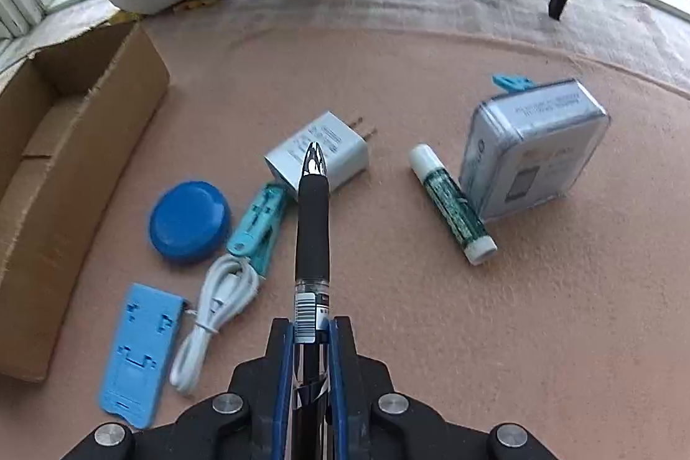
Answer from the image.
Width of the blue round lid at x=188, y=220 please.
4.9 cm
